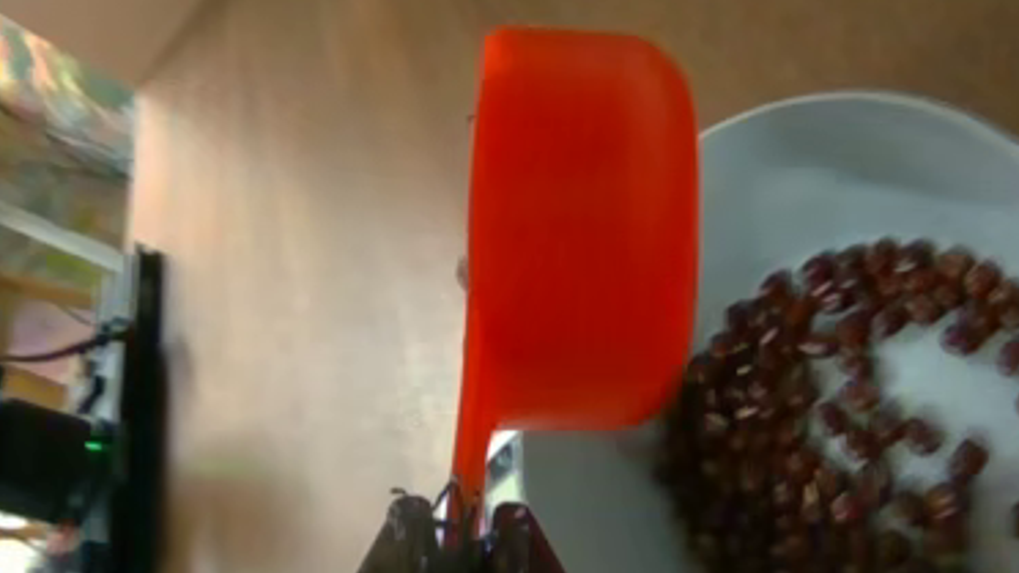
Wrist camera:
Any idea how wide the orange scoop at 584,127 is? 2.5 cm
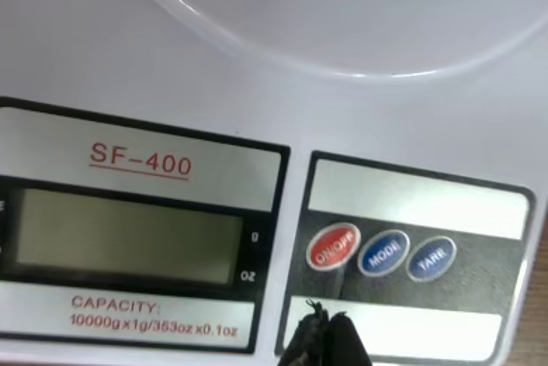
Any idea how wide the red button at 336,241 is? 1.6 cm
